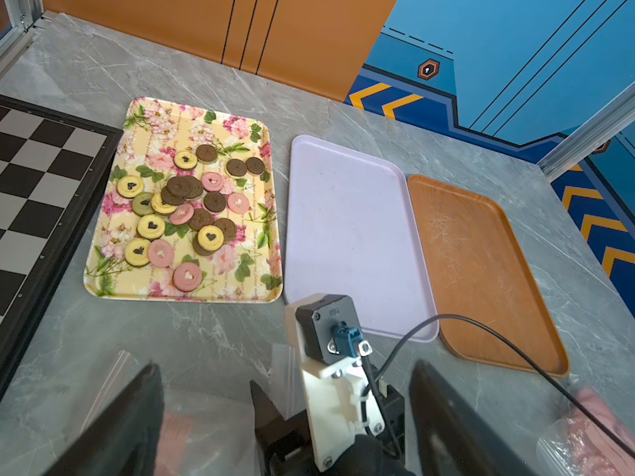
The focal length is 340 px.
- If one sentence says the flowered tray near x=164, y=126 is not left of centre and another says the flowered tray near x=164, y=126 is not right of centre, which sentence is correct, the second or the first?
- The second
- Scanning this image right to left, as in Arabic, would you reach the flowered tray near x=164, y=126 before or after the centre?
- After
